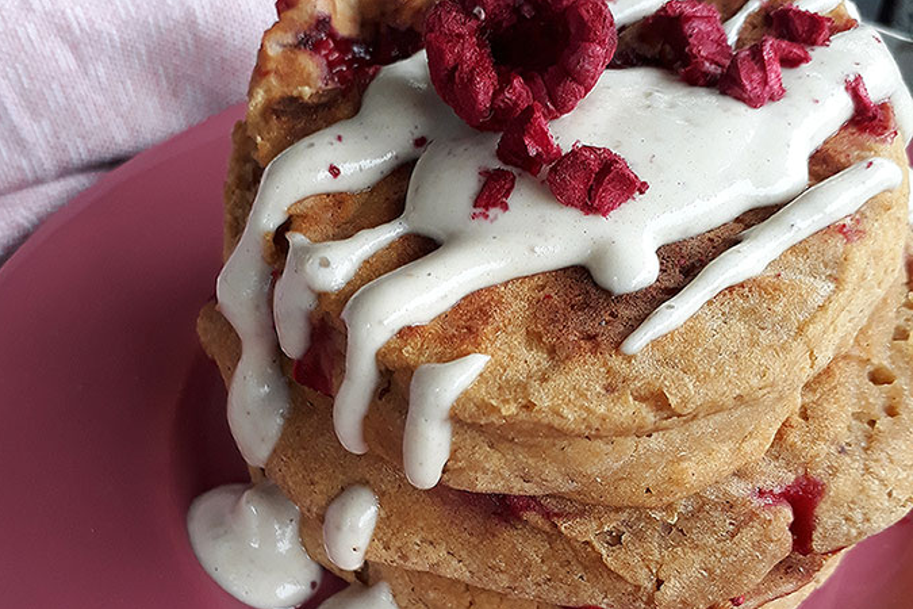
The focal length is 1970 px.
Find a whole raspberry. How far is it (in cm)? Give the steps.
Position in the image: (518, 39)
Edges: (433, 79), (605, 0)
Span in the image = √((605 − 433)² + (79 − 0)²) = 189 px
Actual span ≈ 2.4 cm
Distance from the camera = focal length × actual span / span in the image = 1970 × 2.4 / 189 = 25.0 cm
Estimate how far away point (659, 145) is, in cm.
24.7
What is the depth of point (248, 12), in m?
0.36
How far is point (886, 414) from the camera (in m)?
0.26
